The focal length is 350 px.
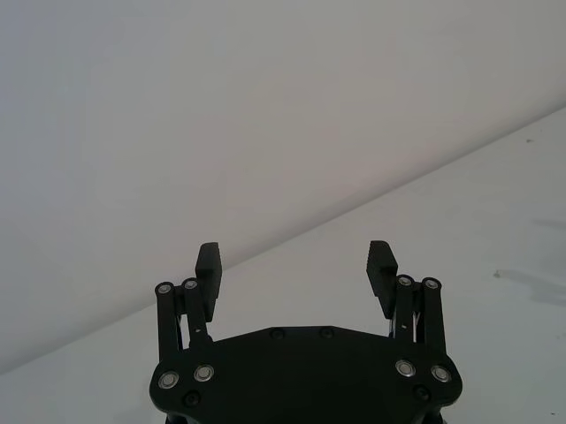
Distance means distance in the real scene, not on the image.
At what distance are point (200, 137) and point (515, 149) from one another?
1.366 feet

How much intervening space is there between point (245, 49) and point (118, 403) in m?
0.273

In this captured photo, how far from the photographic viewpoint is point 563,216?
1.055 ft

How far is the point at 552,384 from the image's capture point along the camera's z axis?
19.3cm

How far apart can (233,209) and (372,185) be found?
0.594 feet

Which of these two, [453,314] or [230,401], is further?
[453,314]

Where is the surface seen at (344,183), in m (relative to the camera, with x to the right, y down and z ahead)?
(0.071, -0.035, 0.398)

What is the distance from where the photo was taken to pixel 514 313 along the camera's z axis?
0.775 ft

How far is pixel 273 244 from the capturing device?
363 mm

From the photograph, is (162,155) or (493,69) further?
(493,69)

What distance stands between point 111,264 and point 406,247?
25.5 centimetres

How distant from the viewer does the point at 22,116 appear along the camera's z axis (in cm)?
22.5

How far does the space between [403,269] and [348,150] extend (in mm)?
156

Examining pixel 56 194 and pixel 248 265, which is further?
pixel 248 265

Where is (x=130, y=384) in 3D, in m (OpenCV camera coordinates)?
(-0.096, 0.108, 0.218)

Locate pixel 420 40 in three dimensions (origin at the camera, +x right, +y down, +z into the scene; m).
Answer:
(0.145, -0.181, 0.360)

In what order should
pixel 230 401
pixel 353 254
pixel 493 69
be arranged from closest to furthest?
pixel 230 401, pixel 353 254, pixel 493 69

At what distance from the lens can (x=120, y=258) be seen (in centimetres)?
29.6

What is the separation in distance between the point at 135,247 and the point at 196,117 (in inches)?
4.83

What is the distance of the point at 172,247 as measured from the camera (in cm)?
31.3

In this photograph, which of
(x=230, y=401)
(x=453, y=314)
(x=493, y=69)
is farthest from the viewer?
(x=493, y=69)

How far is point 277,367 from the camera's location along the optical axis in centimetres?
9.1

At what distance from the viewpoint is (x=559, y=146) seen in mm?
452
